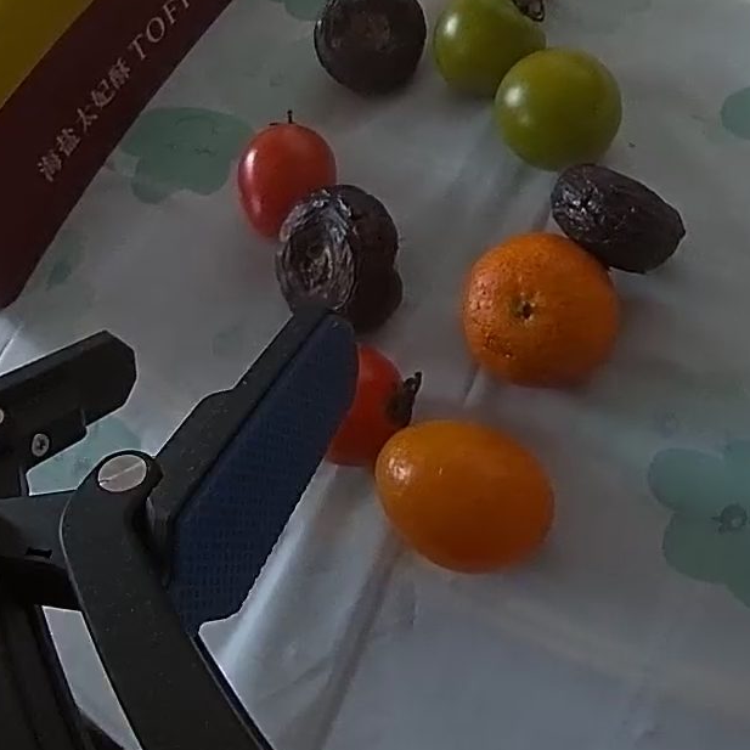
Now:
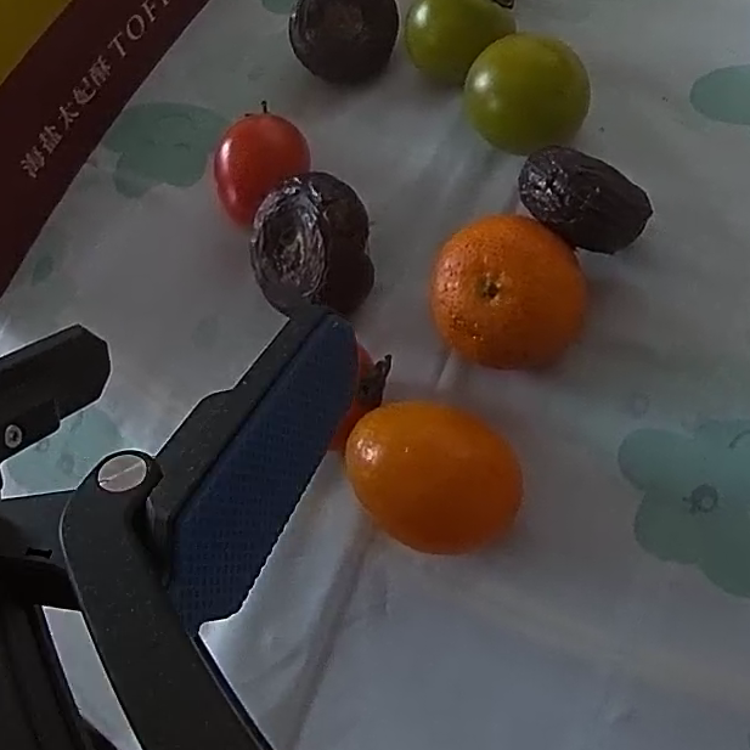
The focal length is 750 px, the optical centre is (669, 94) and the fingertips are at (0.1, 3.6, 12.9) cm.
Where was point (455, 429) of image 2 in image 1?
[490, 449]
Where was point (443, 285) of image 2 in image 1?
[475, 303]
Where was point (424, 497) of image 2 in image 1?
[456, 516]
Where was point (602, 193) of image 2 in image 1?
[636, 214]
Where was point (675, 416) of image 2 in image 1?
[705, 436]
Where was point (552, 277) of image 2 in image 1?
[586, 297]
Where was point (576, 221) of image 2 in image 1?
[610, 241]
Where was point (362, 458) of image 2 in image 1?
[394, 477]
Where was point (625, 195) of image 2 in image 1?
[658, 214]
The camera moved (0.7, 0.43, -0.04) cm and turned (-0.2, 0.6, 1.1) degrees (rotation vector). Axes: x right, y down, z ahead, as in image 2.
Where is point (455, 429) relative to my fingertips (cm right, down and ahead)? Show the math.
Same point in image 1: (490, 449)
Lens distortion: too large to triangulate
Depth by eye ≈ 14.3 cm
Right of the camera ≈ -4.5 cm
Down from the camera ≈ 7.1 cm
Offset = (right, down, depth) − fingertips = (-4.5, 7.1, 14.3) − (0.1, 3.6, 12.9) = (-4.6, 3.5, 1.4) cm
If I closed now, would that point be between the fingertips? no
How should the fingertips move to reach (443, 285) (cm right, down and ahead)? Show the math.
Same point in image 1: (475, 303)
Lens distortion: too large to triangulate
Depth by eye ≈ 16.8 cm
Right of the camera ≈ -5.4 cm
Down from the camera ≈ 4.5 cm
Offset = (right, down, depth) − fingertips = (-5.4, 4.5, 16.8) − (0.1, 3.6, 12.9) = (-5.5, 0.9, 3.9) cm
If I closed now, would that point be between the fingertips? no
